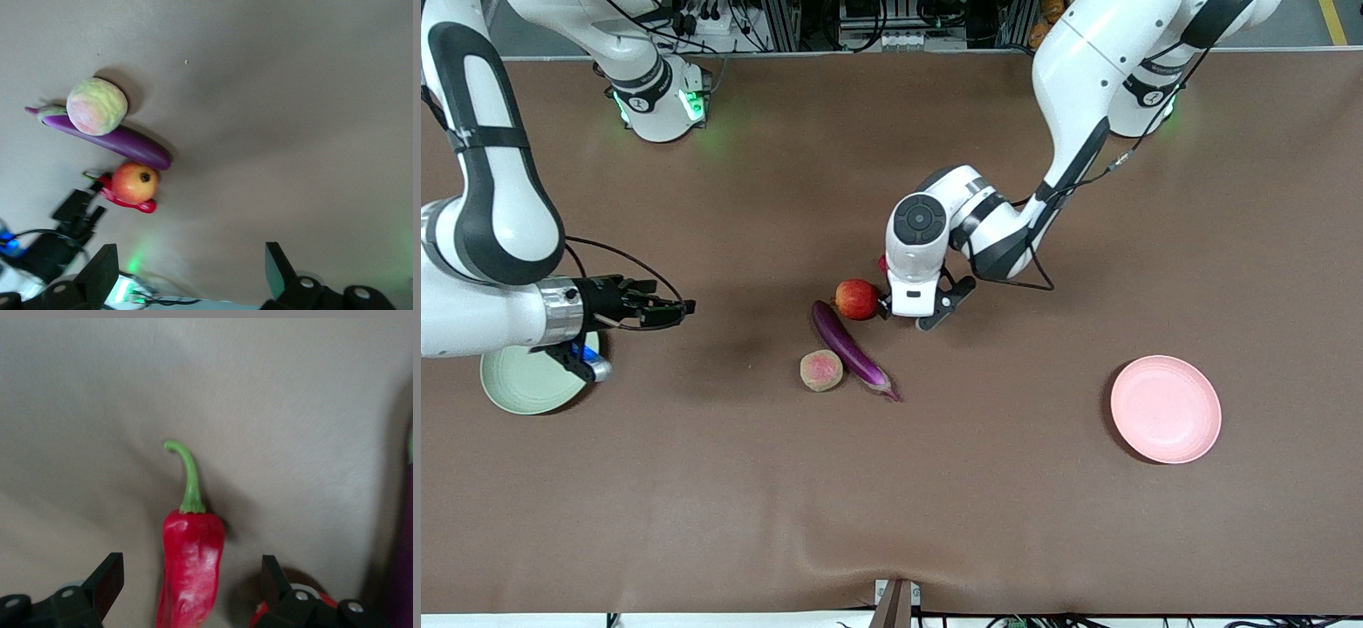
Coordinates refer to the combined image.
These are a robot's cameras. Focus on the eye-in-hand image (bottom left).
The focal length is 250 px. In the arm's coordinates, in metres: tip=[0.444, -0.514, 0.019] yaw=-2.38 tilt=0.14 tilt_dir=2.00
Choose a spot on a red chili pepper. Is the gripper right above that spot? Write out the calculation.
Red chili pepper: at (191, 566)
Where the gripper would land: (193, 570)
Error right in the image ~ 0.002 m
Error up in the image ~ 0.013 m
Image right, in the arm's axes = (cos(yaw), sin(yaw)) = (cos(-2.38), sin(-2.38)) = (-0.724, -0.690)
Image up, in the arm's axes = (-sin(yaw), cos(yaw)) = (0.690, -0.724)
Move = error right * image right + error up * image up = 0.002 * (-0.724, -0.690) + 0.013 * (0.690, -0.724) = (0.008, -0.011) m
Target = tip + move = (0.444, -0.514) + (0.008, -0.011) = (0.452, -0.525) m
Distance to move = sqrt(0.008**2 + (-0.011)**2) = 0.014 m
Lined up (within 0.02 m)? 0.014 < 0.02, so yes
